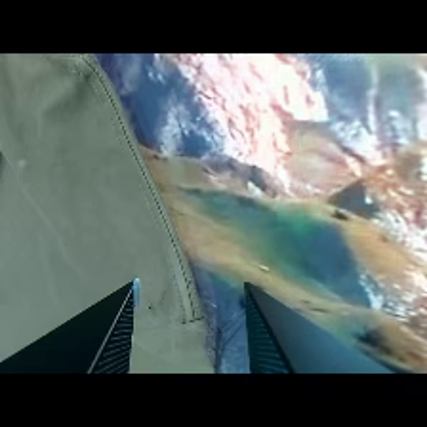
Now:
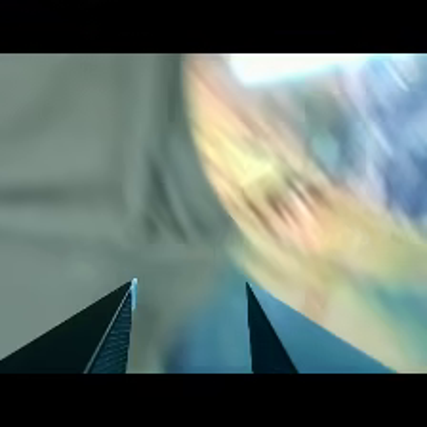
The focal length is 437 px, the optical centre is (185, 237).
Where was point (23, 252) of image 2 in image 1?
out of view
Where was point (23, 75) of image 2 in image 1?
out of view
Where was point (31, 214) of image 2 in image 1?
out of view
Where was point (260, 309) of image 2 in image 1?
on the gripper
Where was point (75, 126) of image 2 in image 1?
out of view
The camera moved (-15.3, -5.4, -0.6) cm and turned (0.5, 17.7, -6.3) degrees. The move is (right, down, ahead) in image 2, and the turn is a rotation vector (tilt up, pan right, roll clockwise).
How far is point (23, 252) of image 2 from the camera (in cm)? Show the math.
In image 1: out of view, so can't triangulate
Estimated depth ≈ 30.5 cm
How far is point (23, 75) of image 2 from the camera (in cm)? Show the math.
In image 1: out of view, so can't triangulate
Estimated depth ≈ 27.3 cm
